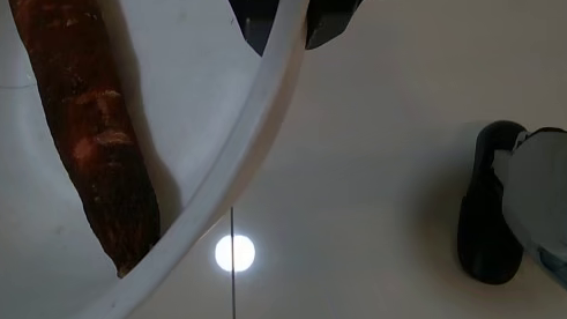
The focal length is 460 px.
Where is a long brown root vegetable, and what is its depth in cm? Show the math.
Pixel: (56, 14)
Endpoints: (43, 106), (121, 83)
Apparent size = √((121 − 43)² + (106 − 83)²) = 81 px
Actual size ≈ 2.2 cm
Depth = focal length × actual size ÷ apparent size = 460 × 2.2 ÷ 81 = 12.5 cm
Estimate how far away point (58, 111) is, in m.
0.123
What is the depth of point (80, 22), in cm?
13.3
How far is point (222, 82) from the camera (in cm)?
11.8
